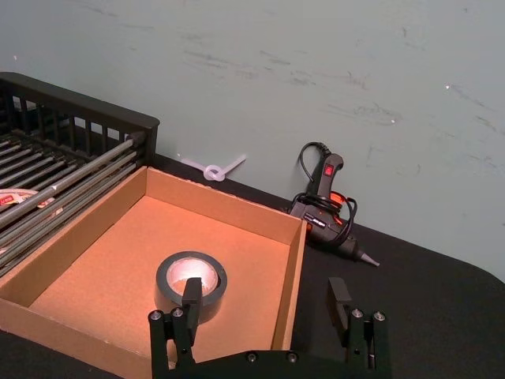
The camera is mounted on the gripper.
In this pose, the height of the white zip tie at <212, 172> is 3.5 centimeters.
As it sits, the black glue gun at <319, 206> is 8.9 centimeters tall.
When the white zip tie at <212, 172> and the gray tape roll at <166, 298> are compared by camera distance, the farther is the white zip tie.
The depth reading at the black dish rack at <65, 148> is 39.2 centimeters.
